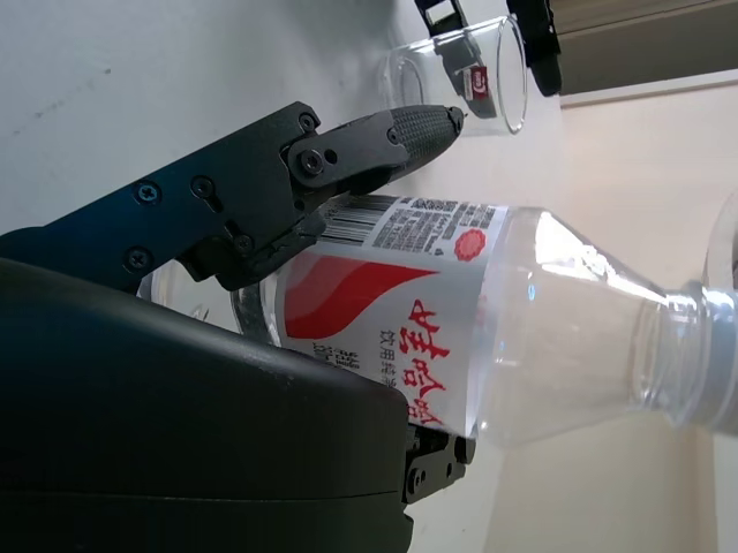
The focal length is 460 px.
Out of the point at x=120, y=177 and the cup at pixel x=461, y=75, closest to the camera is the point at x=120, y=177.
Measured from the camera, the point at x=114, y=280 is 7.0 centimeters away.
Of the point at x=340, y=320 and the point at x=99, y=269, the one in front from the camera's view is the point at x=99, y=269.
The distance separating the cup at pixel x=461, y=75 and the point at x=205, y=190 is roughly 25.5 centimeters.
The camera sees the point at x=456, y=22 at a depth of 29.6 centimeters.
The camera depth at the point at x=205, y=190 is 7.8 centimeters.
The camera is separated from the point at x=185, y=148 by 18.9 centimeters.
